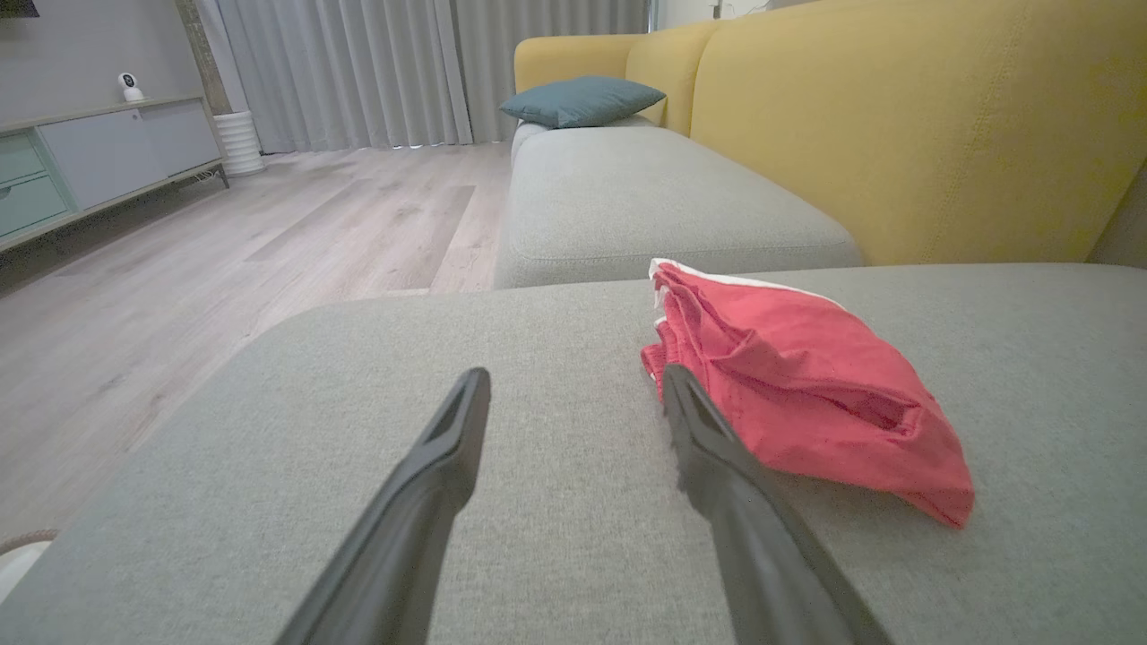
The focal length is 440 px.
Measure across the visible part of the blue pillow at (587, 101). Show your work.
Actual size ≈ 64.9 cm
Endpoints: (501, 106), (664, 97)
Apparent size = √((664 − 501)² + (106 − 97)²) = 163 px
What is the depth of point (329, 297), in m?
1.26
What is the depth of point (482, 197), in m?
2.12
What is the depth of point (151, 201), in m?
2.33
